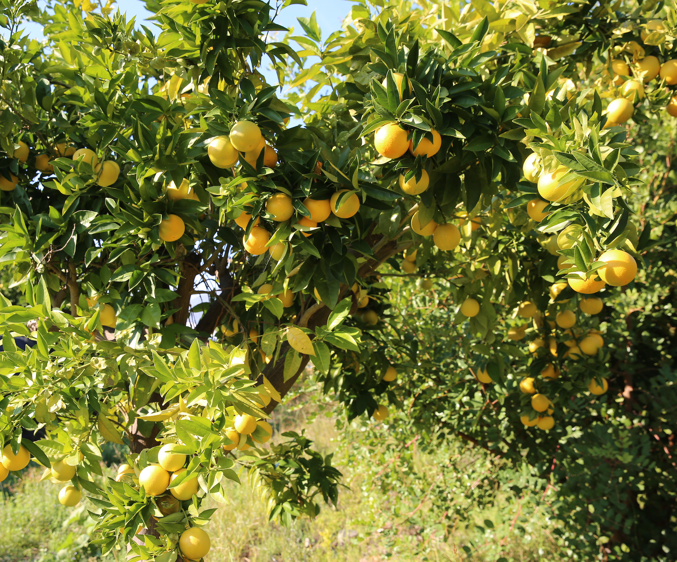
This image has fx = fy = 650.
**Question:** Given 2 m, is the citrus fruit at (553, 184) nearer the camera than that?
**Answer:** Yes.

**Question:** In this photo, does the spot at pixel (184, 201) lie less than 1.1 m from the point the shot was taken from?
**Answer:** No.

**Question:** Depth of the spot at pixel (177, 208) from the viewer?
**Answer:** 1.42 m.

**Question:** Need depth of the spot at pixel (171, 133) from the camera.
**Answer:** 1.39 m.

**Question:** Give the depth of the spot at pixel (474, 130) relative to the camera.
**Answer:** 1.29 m.

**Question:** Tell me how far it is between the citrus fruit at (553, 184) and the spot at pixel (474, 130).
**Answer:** 0.24 m.

